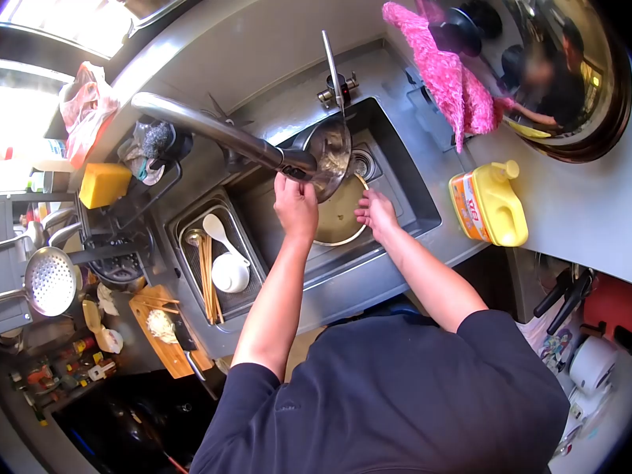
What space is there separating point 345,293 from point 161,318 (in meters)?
0.598

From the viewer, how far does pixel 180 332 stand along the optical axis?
64.7cm

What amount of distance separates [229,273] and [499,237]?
2.110ft

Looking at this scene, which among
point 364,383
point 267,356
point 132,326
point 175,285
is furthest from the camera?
point 132,326

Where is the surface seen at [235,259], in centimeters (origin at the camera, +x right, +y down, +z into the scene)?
(-22.2, 6.2, 64.9)

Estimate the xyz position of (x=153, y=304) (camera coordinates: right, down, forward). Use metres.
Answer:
(-0.551, 0.229, 0.671)

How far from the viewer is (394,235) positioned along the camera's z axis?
0.467 metres

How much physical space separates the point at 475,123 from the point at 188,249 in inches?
29.70

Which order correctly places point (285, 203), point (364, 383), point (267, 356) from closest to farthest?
1. point (364, 383)
2. point (267, 356)
3. point (285, 203)

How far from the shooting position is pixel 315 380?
10.65 inches

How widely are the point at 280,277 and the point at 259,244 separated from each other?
0.350 meters

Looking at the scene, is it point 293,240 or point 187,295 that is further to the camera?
point 187,295

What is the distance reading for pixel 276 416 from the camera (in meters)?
0.213

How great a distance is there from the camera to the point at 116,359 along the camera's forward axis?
0.759 meters

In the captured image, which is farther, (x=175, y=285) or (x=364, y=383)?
(x=175, y=285)

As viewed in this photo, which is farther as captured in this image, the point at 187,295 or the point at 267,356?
the point at 187,295

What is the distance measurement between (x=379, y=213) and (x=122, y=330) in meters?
1.112

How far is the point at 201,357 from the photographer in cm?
64.2

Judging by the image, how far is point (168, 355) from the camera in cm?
67.8

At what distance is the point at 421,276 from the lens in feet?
1.384

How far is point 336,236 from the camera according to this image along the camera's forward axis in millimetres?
1029

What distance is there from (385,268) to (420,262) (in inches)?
5.01

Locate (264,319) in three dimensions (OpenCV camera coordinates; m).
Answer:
(-0.083, 0.135, 0.374)
